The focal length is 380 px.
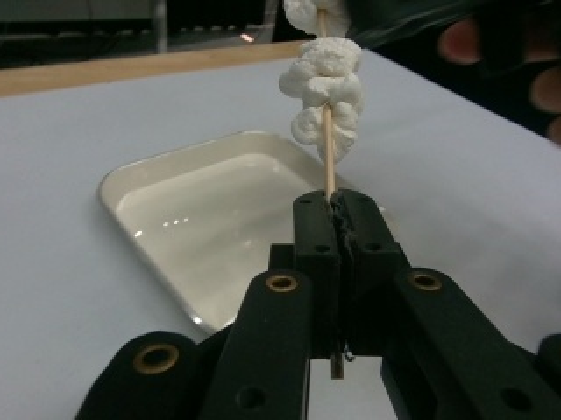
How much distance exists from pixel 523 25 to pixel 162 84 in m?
0.320

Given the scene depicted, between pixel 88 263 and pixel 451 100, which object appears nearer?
pixel 88 263

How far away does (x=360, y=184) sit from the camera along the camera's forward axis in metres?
0.314

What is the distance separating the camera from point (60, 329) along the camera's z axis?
18.1 centimetres

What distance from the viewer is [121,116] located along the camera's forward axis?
1.081 ft

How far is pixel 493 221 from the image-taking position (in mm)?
306

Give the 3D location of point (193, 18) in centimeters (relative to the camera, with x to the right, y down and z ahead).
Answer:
(-46.6, -103.4, 206.2)

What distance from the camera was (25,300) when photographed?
0.624ft

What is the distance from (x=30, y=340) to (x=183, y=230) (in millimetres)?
95

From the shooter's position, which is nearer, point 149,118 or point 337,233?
point 337,233

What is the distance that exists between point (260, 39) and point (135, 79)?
2.058 m

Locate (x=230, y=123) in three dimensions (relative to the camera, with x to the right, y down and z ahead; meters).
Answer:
(-0.045, -0.080, 0.351)

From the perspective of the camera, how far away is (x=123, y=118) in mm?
327

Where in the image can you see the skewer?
(326, 161)

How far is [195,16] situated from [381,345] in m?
2.308

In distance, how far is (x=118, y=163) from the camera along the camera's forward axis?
281 millimetres

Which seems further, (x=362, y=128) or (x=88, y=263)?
(x=362, y=128)

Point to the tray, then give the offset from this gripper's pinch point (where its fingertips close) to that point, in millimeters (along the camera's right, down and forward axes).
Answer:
[186,228], offset (-72, 4, 128)

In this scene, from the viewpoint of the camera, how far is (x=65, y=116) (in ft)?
1.034
